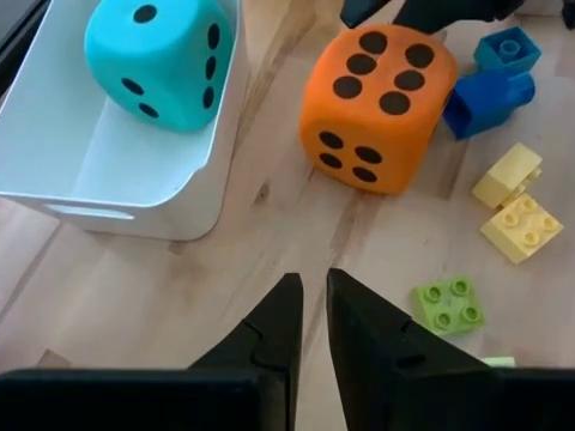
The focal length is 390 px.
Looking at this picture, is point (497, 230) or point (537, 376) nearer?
point (537, 376)

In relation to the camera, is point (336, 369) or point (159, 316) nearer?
point (336, 369)

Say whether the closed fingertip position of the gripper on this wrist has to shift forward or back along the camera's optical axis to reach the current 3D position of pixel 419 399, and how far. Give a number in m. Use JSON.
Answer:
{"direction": "back", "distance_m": 0.058}

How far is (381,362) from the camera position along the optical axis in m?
0.064

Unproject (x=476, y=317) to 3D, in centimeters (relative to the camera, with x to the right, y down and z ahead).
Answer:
(10.9, 5.9, 22.6)

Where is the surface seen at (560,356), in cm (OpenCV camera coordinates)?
(16.4, 8.5, 23.4)

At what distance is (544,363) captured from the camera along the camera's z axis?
23.3 centimetres

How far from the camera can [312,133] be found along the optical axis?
0.800 feet

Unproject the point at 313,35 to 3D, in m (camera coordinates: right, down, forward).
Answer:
(0.023, -0.161, 0.348)

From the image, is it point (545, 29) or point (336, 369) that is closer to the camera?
point (336, 369)

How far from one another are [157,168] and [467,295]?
0.241 meters

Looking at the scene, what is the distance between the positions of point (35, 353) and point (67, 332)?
0.026 m

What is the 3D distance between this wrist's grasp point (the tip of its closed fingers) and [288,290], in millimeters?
19

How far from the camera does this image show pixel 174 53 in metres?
0.248

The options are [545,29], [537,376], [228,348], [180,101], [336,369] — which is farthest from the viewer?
[545,29]

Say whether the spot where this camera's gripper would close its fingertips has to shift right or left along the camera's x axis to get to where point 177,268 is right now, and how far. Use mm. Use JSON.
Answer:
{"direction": "left", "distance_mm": 86}

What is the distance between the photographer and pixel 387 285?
0.851ft

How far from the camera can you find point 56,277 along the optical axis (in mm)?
284

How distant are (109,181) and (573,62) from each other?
0.382 m

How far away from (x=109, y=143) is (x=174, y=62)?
0.111 metres

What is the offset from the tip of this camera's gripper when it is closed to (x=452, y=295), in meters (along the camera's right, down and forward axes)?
(0.091, 0.028, 0.124)

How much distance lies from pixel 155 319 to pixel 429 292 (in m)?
0.182

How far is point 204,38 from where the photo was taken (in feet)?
0.870

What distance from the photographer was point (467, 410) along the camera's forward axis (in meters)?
0.041

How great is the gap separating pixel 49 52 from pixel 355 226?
256mm

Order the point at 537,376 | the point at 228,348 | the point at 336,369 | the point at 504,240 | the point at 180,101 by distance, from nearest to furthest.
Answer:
the point at 537,376 < the point at 228,348 < the point at 336,369 < the point at 504,240 < the point at 180,101

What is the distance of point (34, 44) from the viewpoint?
0.266 meters
